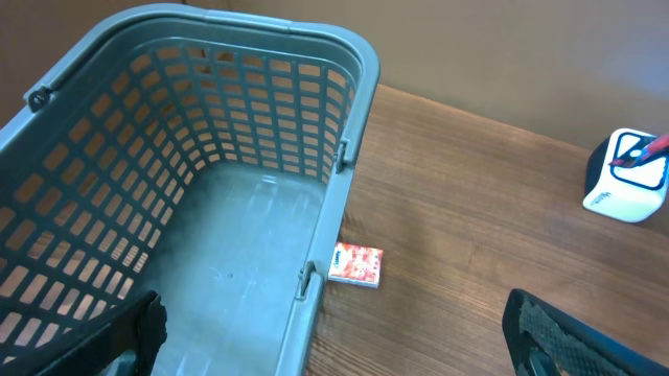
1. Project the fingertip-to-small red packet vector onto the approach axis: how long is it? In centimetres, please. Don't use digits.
thirty-one centimetres
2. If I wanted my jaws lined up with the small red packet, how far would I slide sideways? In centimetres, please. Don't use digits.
right: three centimetres
